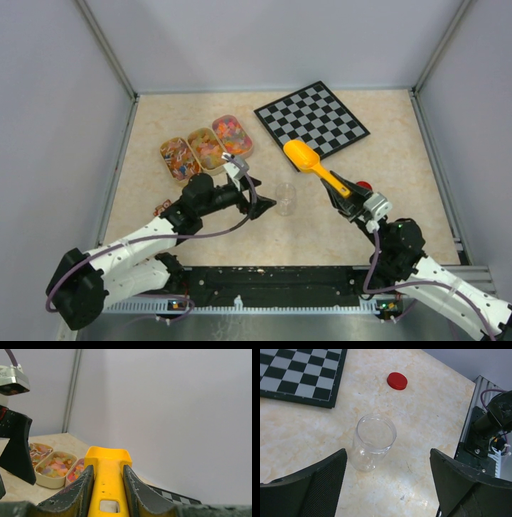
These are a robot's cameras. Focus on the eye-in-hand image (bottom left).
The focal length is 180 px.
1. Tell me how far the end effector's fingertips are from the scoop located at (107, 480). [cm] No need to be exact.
around 2cm
